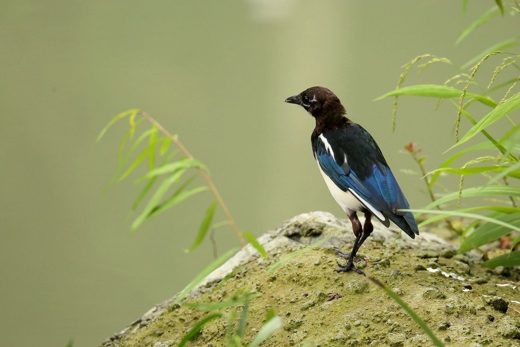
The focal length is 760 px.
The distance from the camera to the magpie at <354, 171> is 35 inches.
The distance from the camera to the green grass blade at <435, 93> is 36 inches.
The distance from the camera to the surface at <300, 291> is 34 inches.
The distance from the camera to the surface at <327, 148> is 36 inches.
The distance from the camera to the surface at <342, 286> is 33 inches.
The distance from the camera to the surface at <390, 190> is 34 inches.
